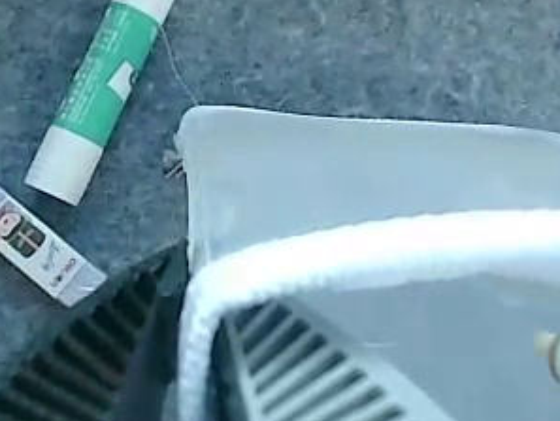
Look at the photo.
* **depth excess of the green glue stick at 100,87 over the surface at 132,297:** 14.7 cm
* **depth excess of the surface at 496,80 over the surface at 347,335:** 19.3 cm
* **the green glue stick at 100,87 distance from the small grey eraser at 19,233:** 5.3 cm
* **the small grey eraser at 19,233 distance from viewpoint:** 26.9 cm
* **d(the surface at 496,80, the surface at 259,99):** 8.4 cm
* **the surface at 517,21 distance from lens:** 30.6 cm
* **depth of the surface at 259,99:** 29.2 cm
* **the surface at 121,50 depth estimate:** 27.1 cm
